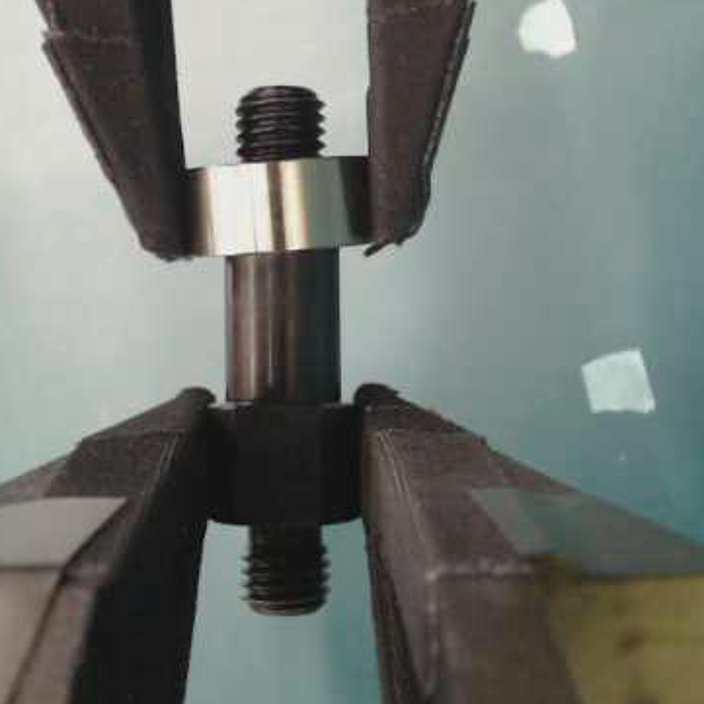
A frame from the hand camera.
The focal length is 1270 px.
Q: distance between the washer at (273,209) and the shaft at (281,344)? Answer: Estimated: 1.7 cm.
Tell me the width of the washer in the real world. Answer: Somewhere near 1.1 cm.
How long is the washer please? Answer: Estimated 2.0 cm.
